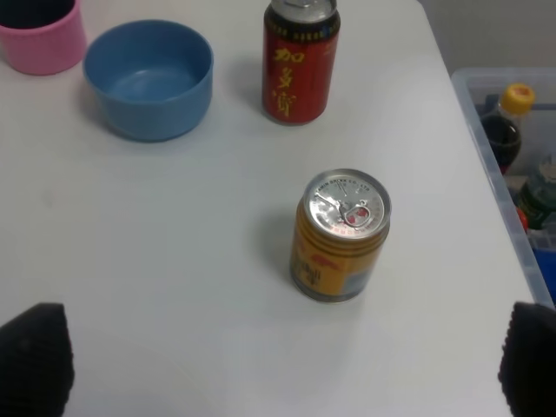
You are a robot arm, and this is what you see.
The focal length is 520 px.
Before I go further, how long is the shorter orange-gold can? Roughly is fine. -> Approx. 10 cm
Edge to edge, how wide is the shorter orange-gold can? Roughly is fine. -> Approx. 6 cm
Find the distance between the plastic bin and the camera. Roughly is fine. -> Approx. 68 cm
